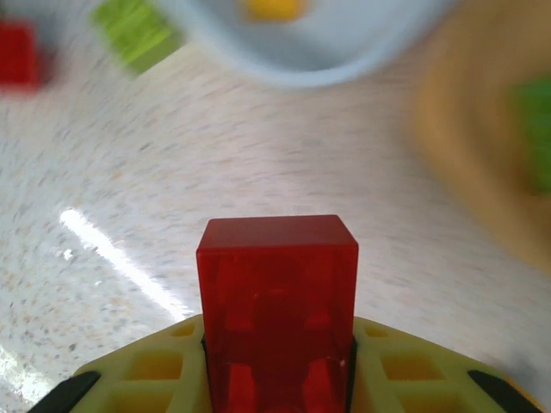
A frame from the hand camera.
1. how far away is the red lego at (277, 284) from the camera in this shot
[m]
Approximately 0.067 m.
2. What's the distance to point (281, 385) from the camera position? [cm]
Approximately 7.3 cm.
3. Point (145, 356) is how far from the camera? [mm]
Approximately 68 mm.
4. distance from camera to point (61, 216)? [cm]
Approximately 19.8 cm.
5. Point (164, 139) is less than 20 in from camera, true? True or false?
True.
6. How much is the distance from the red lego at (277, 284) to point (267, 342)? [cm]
Approximately 1.4 cm.
